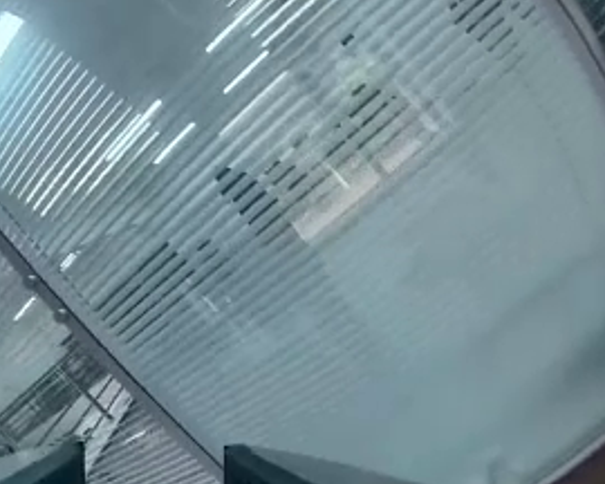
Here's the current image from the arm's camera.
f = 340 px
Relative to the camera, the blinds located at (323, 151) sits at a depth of 51 cm.
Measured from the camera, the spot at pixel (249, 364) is 56 cm away.
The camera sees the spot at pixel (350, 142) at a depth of 51 cm.
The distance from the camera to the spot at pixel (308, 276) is 54 cm.
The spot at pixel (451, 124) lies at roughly 52 cm from the camera.
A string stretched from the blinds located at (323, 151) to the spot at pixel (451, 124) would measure 20 cm.
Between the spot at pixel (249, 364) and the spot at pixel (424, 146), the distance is 43 cm.
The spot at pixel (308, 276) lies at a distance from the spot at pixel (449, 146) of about 28 cm.
